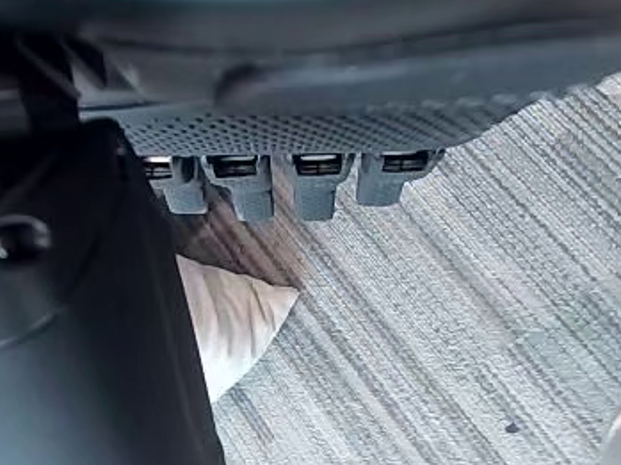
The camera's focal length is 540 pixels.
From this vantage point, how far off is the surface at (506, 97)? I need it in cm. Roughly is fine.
7
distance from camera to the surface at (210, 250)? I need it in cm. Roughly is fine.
69
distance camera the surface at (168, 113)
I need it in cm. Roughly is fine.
7
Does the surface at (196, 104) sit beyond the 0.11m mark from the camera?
No.
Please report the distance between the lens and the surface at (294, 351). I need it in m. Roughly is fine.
0.64
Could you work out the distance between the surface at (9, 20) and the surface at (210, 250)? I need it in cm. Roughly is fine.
65
